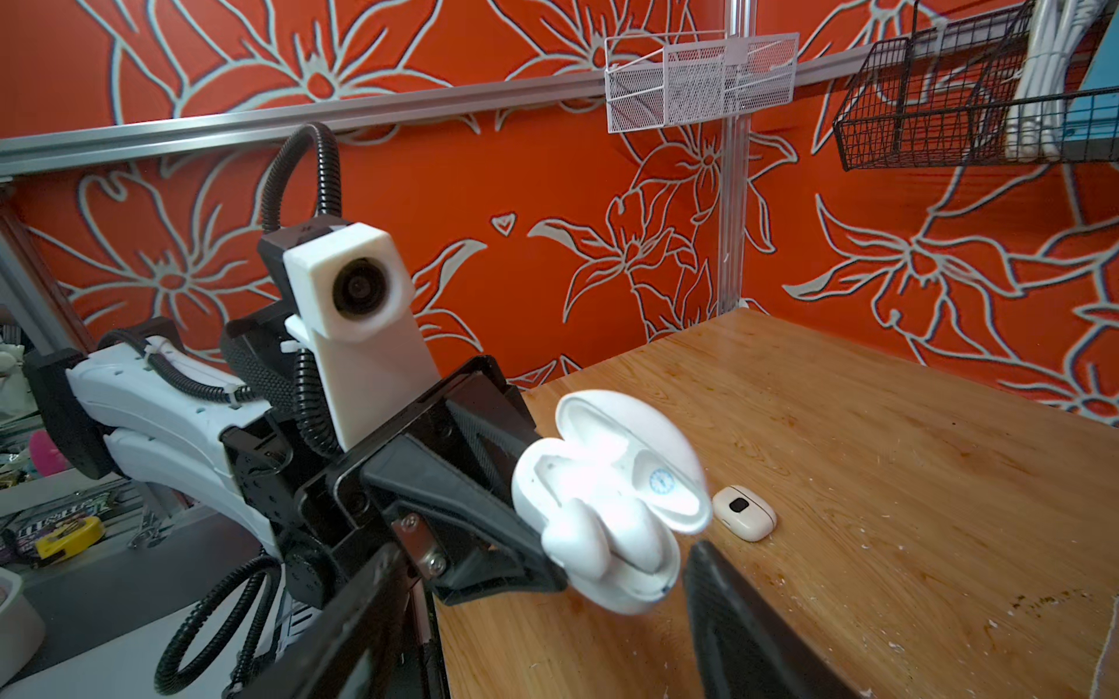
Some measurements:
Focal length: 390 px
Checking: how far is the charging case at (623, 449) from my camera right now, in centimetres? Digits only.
10.9
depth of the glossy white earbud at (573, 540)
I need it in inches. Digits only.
3.6
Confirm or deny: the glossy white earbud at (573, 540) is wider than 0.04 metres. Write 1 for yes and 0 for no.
0
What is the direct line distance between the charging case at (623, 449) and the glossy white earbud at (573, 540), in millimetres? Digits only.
27
